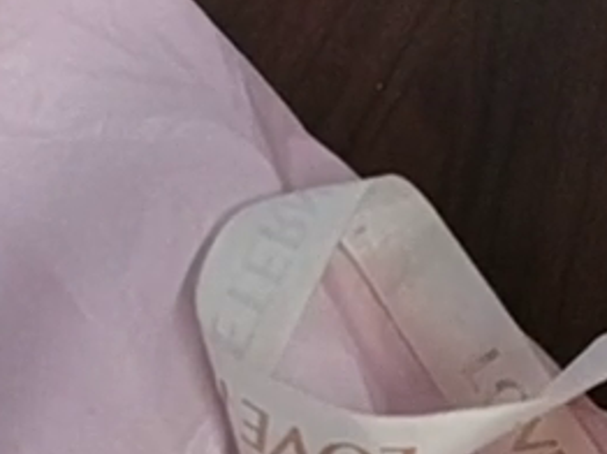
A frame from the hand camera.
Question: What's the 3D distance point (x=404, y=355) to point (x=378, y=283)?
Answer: 0.7 inches.

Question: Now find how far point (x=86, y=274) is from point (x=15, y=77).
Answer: 2.4 inches.

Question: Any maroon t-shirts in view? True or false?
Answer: False.

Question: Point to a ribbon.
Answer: (x=320, y=443)

